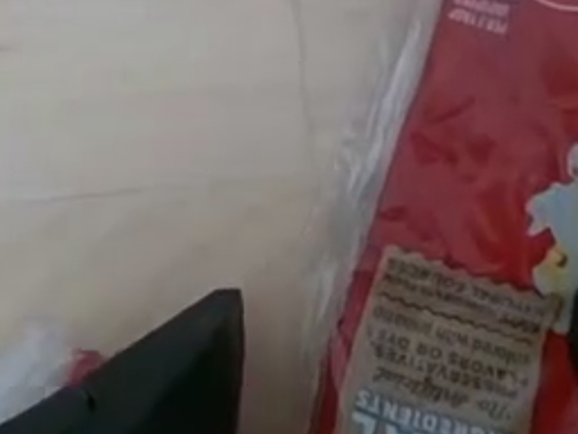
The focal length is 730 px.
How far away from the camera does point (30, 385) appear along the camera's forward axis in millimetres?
106

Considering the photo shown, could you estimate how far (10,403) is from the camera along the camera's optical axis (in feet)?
0.346

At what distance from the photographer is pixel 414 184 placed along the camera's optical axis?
0.350 ft

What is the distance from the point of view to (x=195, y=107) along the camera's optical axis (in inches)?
4.37

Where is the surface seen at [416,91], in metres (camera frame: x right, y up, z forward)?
(0.019, 0.019, 0.109)

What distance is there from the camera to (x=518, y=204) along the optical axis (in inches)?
4.17

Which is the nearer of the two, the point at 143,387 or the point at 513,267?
the point at 143,387

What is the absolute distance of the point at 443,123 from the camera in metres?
0.108

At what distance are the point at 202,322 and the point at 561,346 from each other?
0.169 feet

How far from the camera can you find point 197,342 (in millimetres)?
87

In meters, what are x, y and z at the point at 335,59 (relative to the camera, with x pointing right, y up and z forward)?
(0.007, 0.024, 0.112)

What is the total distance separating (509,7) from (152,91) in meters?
0.056

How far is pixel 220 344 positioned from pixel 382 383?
26 millimetres

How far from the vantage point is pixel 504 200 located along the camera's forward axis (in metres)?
0.106

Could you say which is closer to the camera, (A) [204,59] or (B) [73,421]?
(B) [73,421]

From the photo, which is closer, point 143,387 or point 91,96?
point 143,387

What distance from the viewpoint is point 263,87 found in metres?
0.111

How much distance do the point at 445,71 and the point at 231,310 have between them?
0.048 meters

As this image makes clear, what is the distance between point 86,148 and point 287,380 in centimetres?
4.5

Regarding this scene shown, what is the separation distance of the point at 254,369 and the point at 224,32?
50mm

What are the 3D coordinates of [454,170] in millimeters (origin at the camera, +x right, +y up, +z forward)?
(25, 7, 106)
